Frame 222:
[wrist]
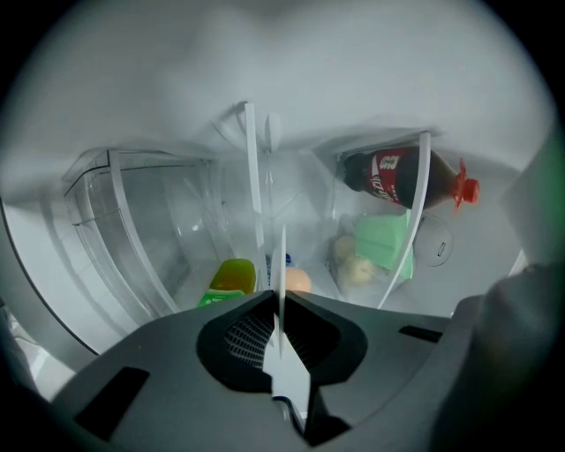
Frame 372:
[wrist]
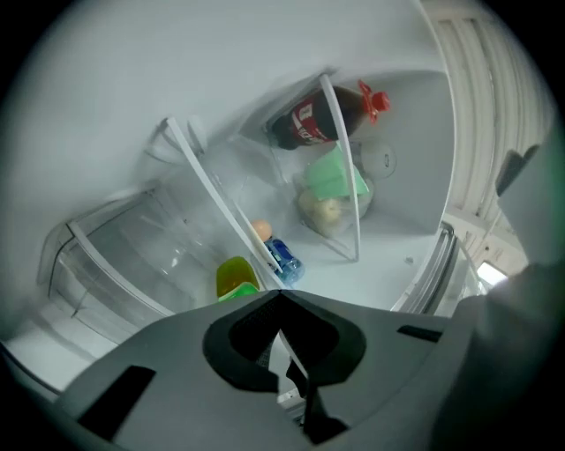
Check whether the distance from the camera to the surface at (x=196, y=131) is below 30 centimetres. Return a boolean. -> true
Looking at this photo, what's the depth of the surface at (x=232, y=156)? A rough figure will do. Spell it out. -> thirty-five centimetres
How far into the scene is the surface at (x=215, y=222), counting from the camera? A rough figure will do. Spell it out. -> forty centimetres
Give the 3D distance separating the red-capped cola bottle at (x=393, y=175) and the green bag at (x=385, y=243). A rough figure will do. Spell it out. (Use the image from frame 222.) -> eleven centimetres
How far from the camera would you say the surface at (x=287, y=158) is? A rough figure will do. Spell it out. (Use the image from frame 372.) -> forty-three centimetres
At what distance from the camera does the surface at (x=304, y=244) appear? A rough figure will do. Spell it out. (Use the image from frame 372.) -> forty-six centimetres
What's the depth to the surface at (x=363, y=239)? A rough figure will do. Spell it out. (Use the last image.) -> thirty-seven centimetres
